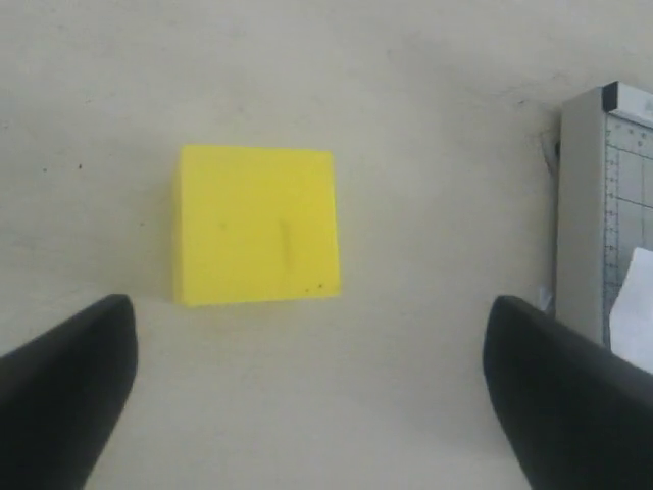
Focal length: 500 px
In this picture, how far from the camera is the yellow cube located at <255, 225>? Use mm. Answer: 186 mm
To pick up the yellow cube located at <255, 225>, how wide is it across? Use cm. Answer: 6.0 cm
